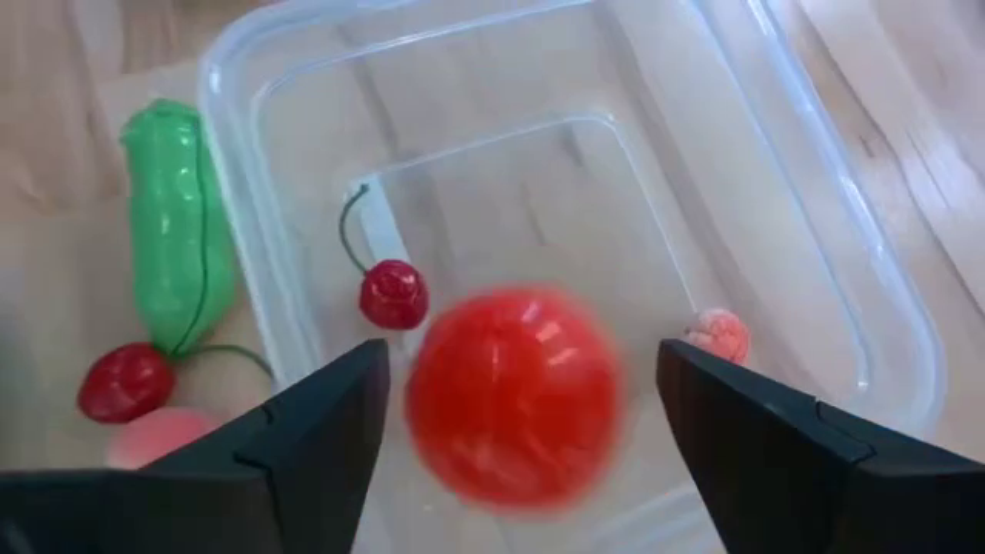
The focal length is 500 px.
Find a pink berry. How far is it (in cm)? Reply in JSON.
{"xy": [716, 333], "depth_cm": 19.9}
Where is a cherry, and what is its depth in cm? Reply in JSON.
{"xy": [396, 293], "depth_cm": 18.2}
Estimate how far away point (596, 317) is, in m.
0.197
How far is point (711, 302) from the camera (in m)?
0.205
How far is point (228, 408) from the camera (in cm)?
17.4
